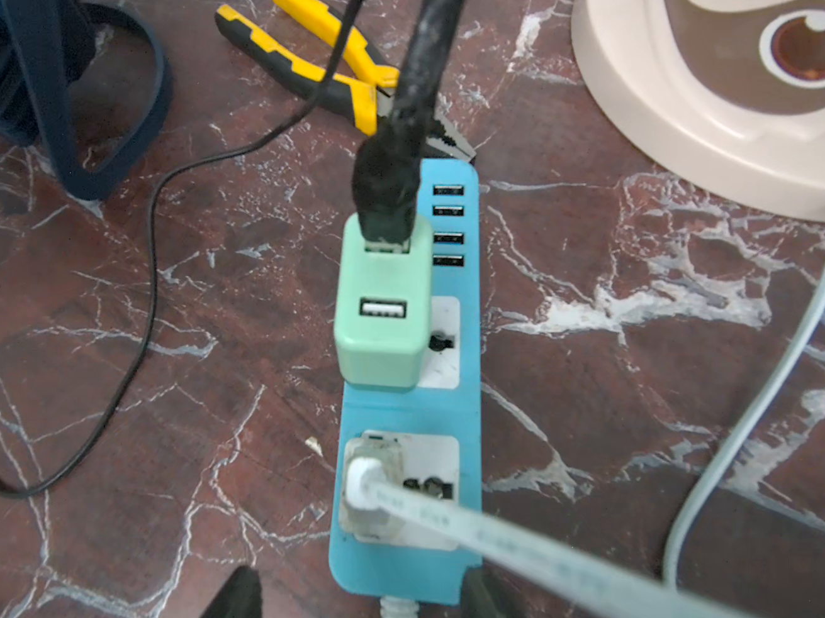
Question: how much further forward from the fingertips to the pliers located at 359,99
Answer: 182 millimetres along the approach axis.

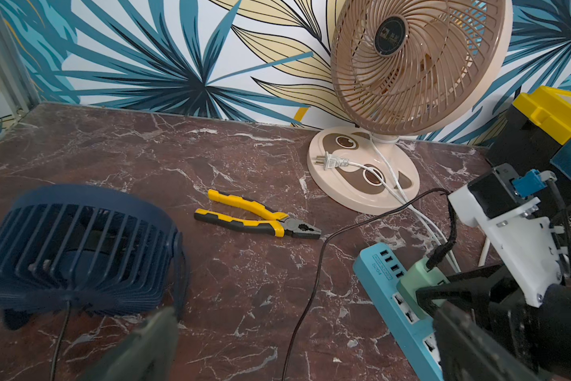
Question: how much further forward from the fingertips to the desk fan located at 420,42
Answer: 301 millimetres along the approach axis.

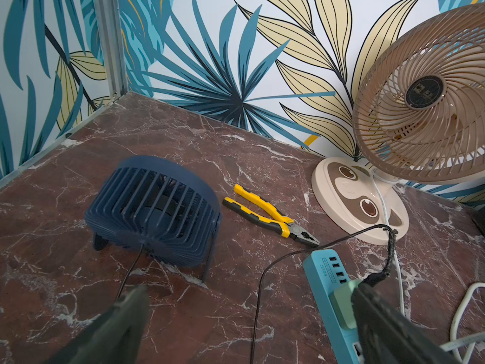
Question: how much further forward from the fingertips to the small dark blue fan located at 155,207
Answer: 106 millimetres along the approach axis.

